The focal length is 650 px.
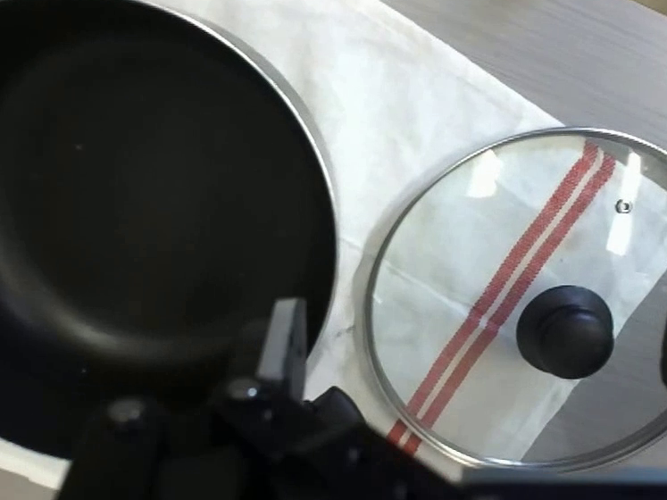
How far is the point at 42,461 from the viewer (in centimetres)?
48.8

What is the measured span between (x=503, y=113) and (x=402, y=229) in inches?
3.81

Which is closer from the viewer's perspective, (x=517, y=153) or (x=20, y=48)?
(x=20, y=48)

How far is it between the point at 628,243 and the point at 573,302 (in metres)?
0.063

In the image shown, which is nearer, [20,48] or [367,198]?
[20,48]

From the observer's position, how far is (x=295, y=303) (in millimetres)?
151

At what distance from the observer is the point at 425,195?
41.8 centimetres

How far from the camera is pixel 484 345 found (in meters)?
0.447

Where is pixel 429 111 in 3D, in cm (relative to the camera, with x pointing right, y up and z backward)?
(6.0, 8.7, -40.7)

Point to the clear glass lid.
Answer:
(446,287)

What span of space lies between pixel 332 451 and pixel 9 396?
1.145 ft

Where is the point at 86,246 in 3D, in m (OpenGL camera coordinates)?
(-0.162, 0.002, -0.437)

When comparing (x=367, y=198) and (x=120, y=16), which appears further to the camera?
(x=367, y=198)

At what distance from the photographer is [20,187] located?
0.425 metres

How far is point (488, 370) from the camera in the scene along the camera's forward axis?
45.2cm

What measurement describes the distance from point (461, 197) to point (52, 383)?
28.0cm

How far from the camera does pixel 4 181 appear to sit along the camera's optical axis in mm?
421

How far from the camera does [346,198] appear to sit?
426 mm
